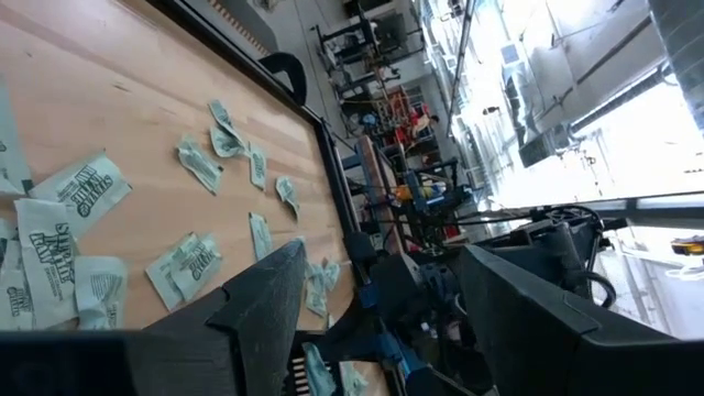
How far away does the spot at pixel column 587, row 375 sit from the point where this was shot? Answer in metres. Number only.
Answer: 0.060
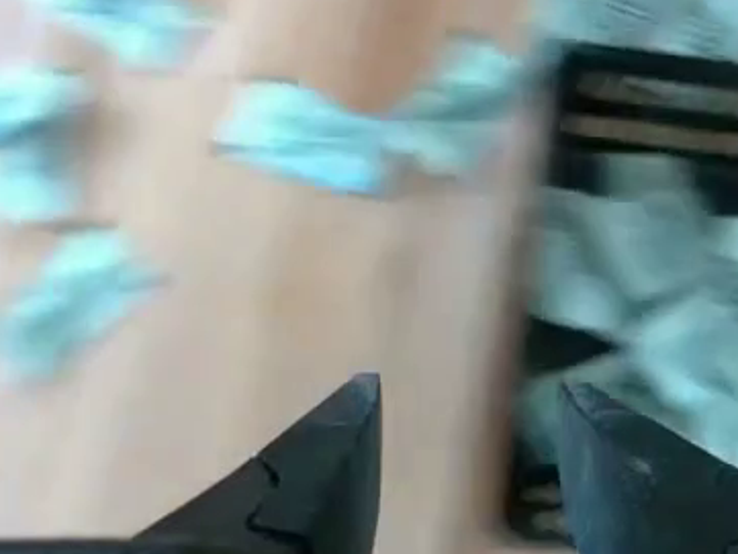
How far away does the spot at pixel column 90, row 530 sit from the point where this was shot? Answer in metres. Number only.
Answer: 0.246
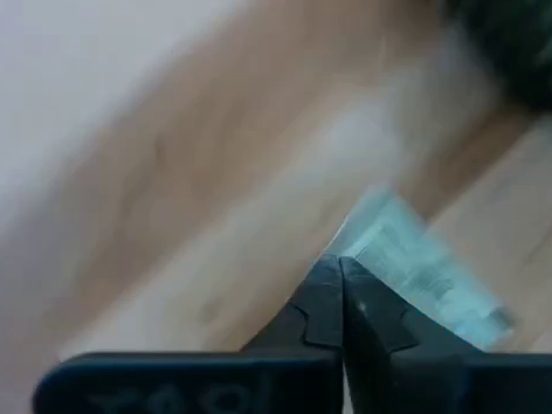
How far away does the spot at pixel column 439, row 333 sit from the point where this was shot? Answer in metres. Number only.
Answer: 0.063
